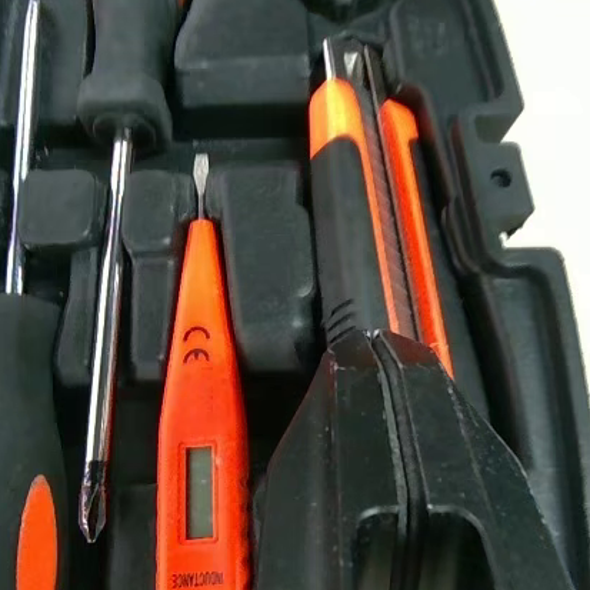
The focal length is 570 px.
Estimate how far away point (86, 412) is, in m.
0.12
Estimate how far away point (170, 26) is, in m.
0.15
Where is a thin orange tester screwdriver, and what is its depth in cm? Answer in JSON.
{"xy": [202, 512], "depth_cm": 10.3}
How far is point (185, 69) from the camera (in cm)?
14.0
